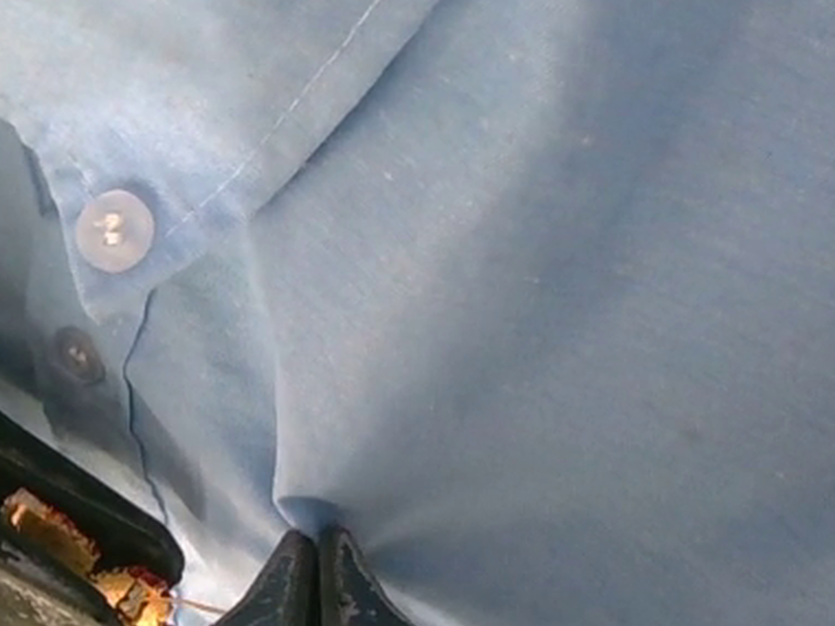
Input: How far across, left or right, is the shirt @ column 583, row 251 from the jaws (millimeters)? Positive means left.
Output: -35
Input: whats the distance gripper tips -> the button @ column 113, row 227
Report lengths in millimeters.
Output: 62
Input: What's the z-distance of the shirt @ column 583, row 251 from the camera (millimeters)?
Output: 111
